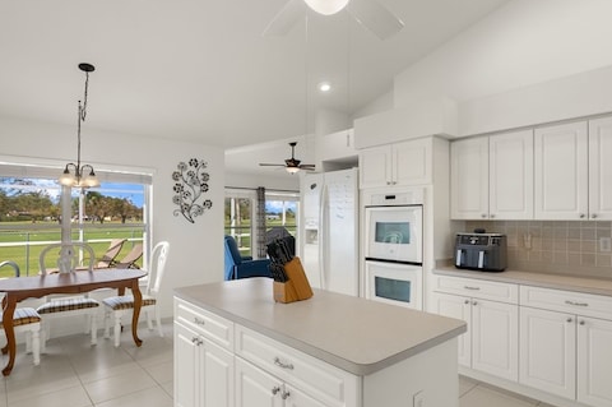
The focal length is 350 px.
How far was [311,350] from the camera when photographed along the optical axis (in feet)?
4.13

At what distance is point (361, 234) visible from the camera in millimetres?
3687

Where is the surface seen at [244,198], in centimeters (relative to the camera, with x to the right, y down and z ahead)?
(-158, -11, 955)

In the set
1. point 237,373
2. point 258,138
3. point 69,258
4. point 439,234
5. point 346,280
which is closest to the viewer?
point 237,373

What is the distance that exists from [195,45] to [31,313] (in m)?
2.93

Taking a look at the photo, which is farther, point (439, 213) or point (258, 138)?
point (258, 138)

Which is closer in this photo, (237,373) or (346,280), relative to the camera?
(237,373)

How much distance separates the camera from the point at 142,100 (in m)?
4.08

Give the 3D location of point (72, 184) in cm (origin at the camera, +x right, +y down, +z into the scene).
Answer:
(-219, -17, 360)

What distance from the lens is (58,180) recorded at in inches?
180

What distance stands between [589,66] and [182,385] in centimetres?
372

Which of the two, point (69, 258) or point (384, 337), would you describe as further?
point (69, 258)

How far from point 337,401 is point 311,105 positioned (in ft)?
13.1

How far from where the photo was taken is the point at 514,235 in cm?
295

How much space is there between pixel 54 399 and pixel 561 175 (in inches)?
167

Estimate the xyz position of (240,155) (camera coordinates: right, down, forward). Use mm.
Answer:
(-1269, -953, 7264)

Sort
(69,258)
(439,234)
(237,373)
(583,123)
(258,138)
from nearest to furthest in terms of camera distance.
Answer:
(237,373) → (583,123) → (439,234) → (69,258) → (258,138)

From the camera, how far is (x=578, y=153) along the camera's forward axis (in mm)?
2368

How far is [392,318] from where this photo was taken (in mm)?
1577

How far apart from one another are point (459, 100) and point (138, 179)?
4.21 meters

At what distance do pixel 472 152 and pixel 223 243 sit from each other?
4.21 meters

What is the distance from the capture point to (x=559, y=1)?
2.75 metres

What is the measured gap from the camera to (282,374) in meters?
1.42
